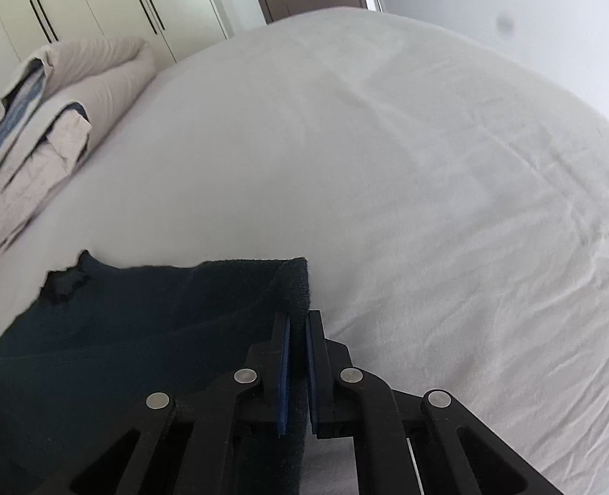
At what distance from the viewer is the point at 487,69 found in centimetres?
25.7

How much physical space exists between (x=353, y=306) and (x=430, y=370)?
0.052m

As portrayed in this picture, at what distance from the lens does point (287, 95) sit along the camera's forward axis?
32.6 centimetres

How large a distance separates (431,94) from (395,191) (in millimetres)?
155

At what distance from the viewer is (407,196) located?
0.177 metres

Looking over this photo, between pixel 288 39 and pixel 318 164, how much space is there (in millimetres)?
568

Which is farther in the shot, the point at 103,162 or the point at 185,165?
the point at 103,162

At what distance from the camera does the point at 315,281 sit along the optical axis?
159 millimetres

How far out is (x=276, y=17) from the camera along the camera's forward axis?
1.851 metres

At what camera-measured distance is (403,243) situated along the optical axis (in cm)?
15.7

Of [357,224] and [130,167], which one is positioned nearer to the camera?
[357,224]

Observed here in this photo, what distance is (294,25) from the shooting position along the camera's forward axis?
2.265 ft

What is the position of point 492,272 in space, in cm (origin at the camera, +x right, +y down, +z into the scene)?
(10.1, 1.3, 12.9)

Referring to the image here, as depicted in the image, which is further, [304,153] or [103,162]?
[103,162]

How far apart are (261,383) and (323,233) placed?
0.116m

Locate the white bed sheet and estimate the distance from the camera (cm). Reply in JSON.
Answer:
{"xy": [443, 181], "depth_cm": 17.5}

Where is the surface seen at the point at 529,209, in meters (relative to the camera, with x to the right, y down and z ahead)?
(0.146, -0.025, 0.141)

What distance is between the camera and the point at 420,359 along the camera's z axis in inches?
4.62
